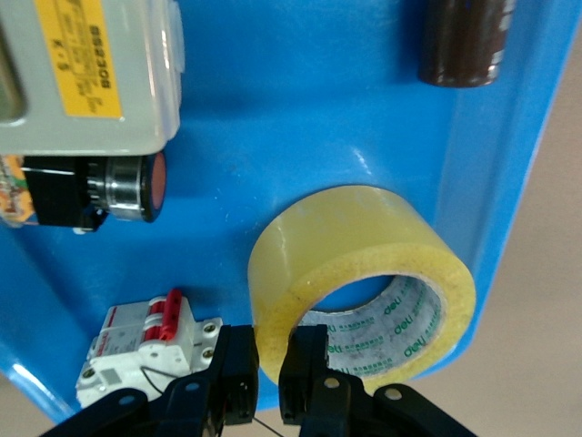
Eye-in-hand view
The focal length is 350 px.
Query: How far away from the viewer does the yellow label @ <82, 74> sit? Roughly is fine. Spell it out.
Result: Nine centimetres.
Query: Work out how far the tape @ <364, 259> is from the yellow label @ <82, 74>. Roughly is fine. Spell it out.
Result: Eleven centimetres.
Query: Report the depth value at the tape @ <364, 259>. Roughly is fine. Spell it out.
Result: Fourteen centimetres.
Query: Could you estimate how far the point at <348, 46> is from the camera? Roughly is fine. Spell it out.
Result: Fourteen centimetres.
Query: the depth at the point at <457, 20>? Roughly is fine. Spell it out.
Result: Twelve centimetres.
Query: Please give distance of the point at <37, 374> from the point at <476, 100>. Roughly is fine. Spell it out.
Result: Twenty-five centimetres.
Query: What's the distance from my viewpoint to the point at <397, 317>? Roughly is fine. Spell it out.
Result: Twenty centimetres.
